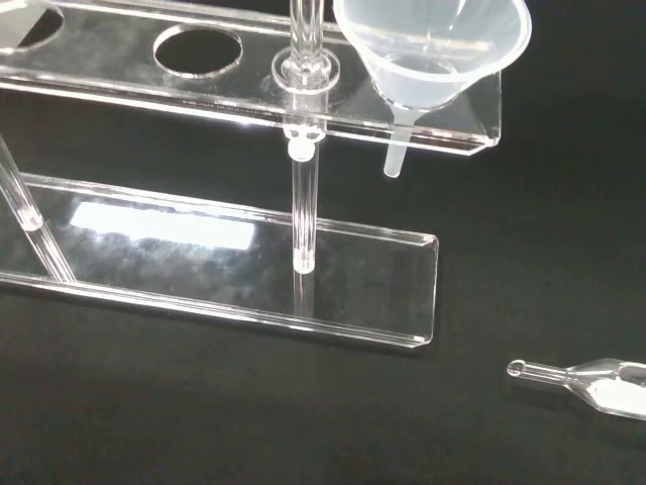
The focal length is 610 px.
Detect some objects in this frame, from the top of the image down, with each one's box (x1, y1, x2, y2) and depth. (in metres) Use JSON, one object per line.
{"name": "translucent plastic funnel", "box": [334, 0, 531, 110], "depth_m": 0.298}
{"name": "clear acrylic rack", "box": [0, 0, 501, 348], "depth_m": 0.308}
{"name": "clear glass tube", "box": [291, 0, 324, 85], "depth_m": 0.292}
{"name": "clear glass tube", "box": [292, 143, 319, 274], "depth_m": 0.366}
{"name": "clear glass tube", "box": [508, 359, 646, 420], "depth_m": 0.415}

